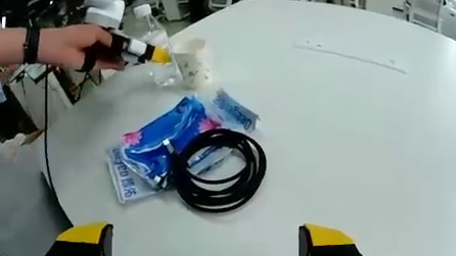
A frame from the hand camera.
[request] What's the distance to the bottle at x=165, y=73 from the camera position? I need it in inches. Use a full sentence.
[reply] The bottle at x=165, y=73 lies at roughly 16.6 in from the camera.
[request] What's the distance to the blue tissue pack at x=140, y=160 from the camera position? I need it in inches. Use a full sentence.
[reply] The blue tissue pack at x=140, y=160 lies at roughly 10.3 in from the camera.
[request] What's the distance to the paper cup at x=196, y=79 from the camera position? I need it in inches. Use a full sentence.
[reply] The paper cup at x=196, y=79 lies at roughly 15.6 in from the camera.
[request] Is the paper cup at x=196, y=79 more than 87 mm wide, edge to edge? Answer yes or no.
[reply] no
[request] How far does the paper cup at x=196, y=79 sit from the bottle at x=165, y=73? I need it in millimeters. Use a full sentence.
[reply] The bottle at x=165, y=73 and the paper cup at x=196, y=79 are 72 mm apart.
